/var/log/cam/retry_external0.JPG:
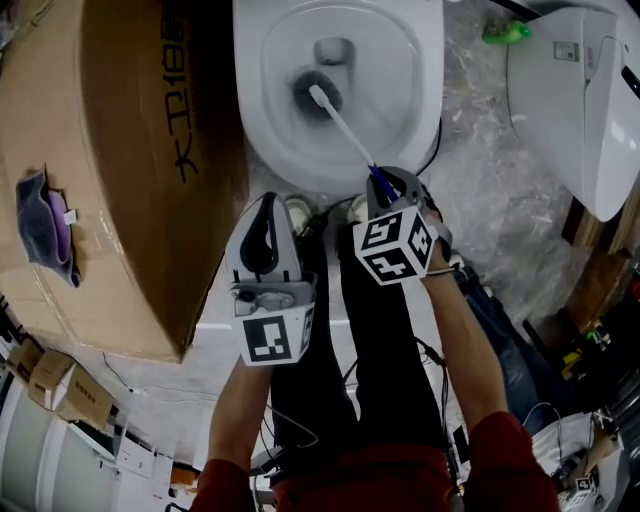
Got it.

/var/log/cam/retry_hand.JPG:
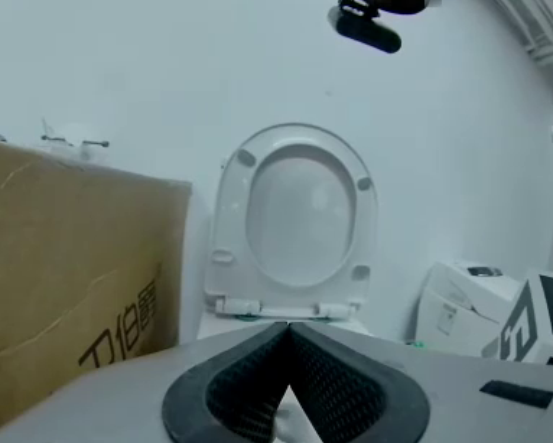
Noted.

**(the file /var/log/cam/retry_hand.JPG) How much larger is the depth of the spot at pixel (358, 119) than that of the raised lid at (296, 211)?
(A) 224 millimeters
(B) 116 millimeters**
A

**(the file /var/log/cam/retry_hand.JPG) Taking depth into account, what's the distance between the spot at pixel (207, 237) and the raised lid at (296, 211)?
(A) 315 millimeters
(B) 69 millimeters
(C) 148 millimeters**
A

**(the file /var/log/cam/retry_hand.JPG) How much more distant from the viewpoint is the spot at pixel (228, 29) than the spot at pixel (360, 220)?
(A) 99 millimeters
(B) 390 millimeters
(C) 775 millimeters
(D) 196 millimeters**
A

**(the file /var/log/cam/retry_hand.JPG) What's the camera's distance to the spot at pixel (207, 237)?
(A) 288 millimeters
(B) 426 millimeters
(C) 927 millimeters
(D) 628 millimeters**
D

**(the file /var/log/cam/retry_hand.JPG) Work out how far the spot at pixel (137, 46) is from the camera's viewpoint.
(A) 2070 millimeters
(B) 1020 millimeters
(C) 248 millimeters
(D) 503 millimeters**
D

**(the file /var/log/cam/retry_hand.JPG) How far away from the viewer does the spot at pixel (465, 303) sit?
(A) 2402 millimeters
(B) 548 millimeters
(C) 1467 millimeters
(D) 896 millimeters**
B

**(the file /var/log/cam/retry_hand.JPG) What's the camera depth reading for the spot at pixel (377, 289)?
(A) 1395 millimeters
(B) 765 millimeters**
B

